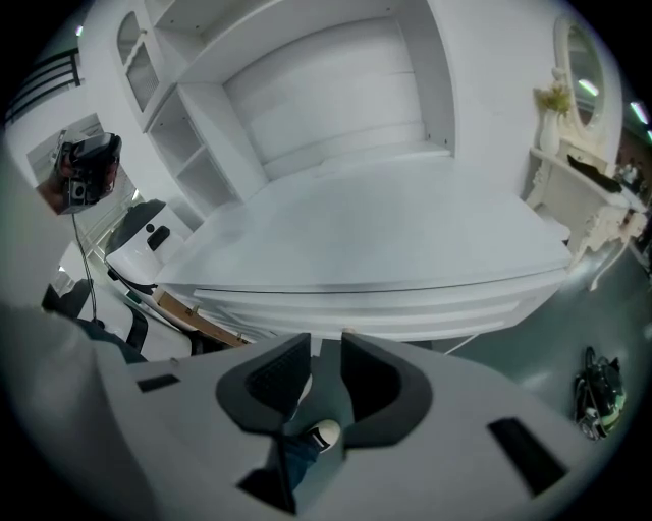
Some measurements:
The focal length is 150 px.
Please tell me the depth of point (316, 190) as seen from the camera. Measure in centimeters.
Approximately 35 cm
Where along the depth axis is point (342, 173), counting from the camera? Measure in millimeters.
Approximately 386 mm
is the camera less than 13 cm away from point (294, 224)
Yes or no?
No
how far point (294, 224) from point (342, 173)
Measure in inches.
Approximately 9 in
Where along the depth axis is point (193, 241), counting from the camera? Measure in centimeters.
Approximately 47 cm
